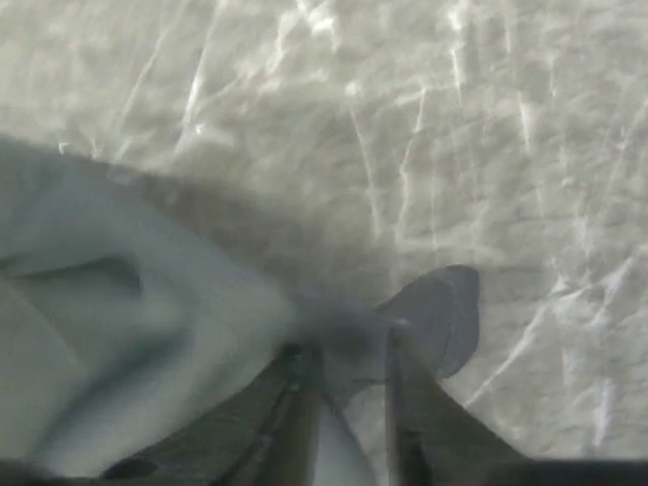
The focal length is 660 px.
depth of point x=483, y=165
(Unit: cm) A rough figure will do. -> 29 centimetres
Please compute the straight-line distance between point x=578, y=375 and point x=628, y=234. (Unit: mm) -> 68 millimetres
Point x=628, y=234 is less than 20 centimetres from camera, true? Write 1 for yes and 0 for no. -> 0
